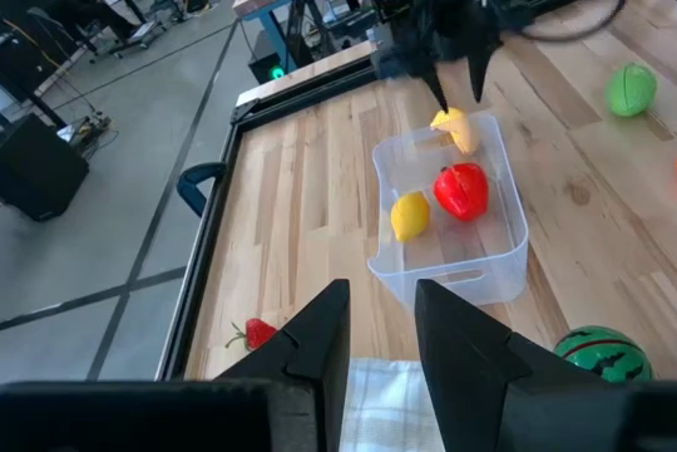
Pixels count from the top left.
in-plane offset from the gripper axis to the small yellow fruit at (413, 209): Right 6cm, then down 8cm.
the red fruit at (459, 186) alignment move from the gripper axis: Right 10cm, then down 5cm.
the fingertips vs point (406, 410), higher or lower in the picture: Higher.
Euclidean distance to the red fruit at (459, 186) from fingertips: 36cm.
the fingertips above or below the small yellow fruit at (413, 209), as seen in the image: Below.
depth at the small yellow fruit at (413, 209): 47cm.
